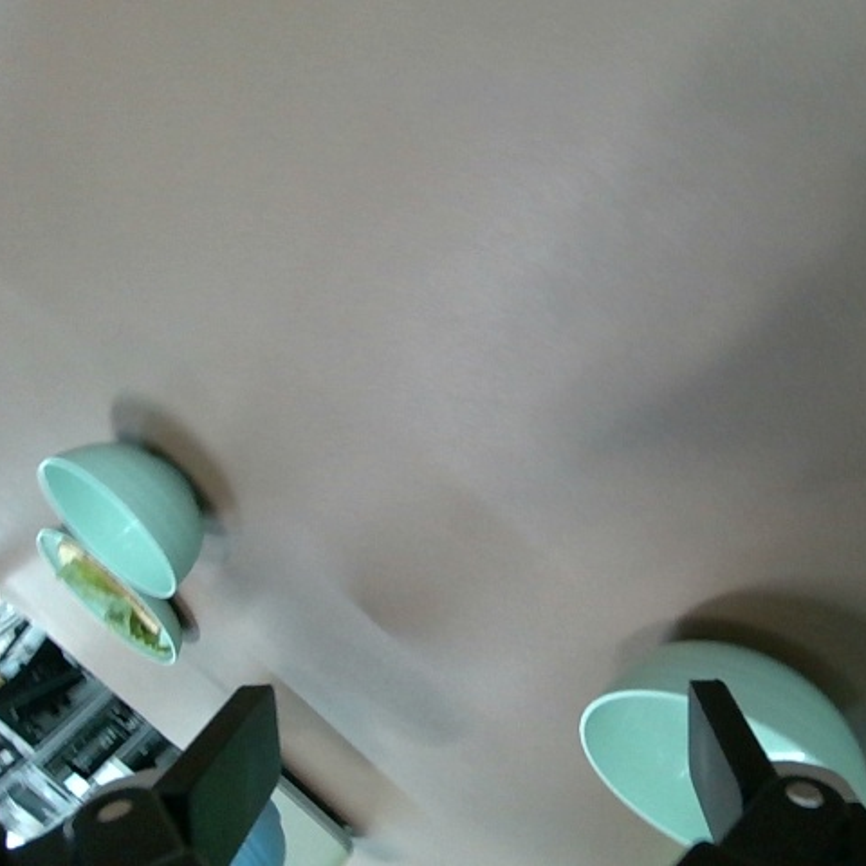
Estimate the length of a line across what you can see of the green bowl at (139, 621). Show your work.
Physical span ≈ 17.0 cm
Edges: (40, 551), (180, 646)
Apparent span = √((180 - 40)² + (646 - 551)²) = 169 px
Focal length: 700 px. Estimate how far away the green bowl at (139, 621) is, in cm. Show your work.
Distance = focal length × physical span / apparent span = 700 × 17.0 / 169 = 70.4 cm
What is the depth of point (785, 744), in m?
0.277
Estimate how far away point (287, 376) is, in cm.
38.4
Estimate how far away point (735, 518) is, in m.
0.290
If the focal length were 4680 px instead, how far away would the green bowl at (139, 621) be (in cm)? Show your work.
Distance = focal length × physical span / apparent span = 4680 × 17.0 / 169 = 470.8 cm
